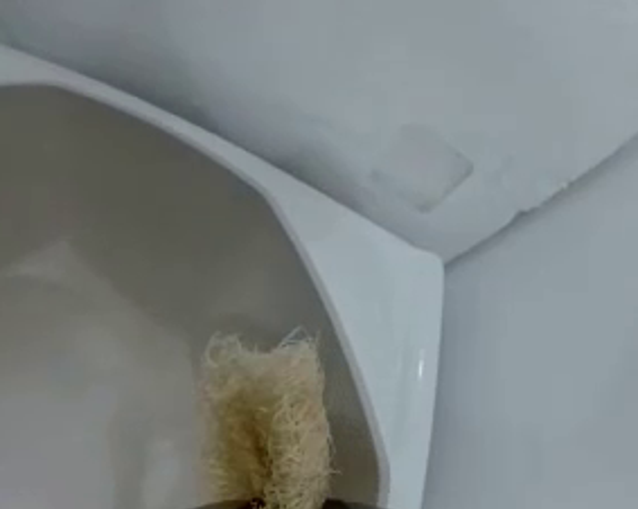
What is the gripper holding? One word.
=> Loofah
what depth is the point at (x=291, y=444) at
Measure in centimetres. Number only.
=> 8.6
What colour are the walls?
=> Pale grey or white
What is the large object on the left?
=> It is a smooth white basin, like a sink or bathtub.
